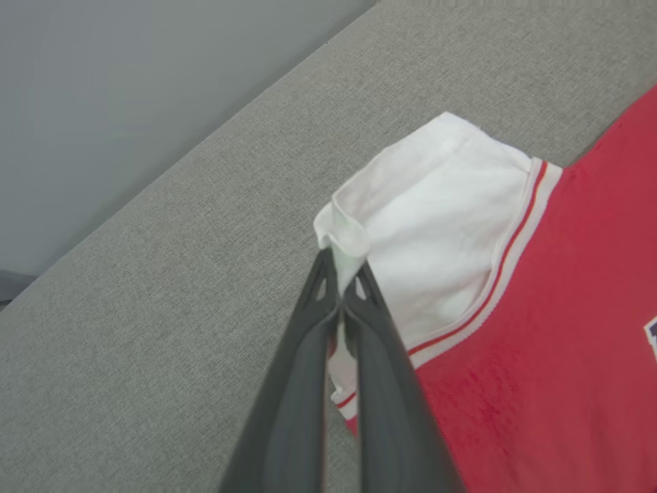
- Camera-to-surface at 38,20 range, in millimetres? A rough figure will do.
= 283
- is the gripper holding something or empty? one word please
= holding
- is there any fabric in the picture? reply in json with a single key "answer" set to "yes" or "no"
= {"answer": "yes"}
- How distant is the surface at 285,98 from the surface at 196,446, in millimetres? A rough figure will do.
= 244
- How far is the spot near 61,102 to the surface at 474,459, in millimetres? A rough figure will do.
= 482
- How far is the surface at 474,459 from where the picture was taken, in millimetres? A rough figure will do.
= 156
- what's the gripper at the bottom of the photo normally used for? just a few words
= grasping and holding things
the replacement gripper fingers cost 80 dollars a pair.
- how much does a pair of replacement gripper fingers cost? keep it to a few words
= 80 dollars
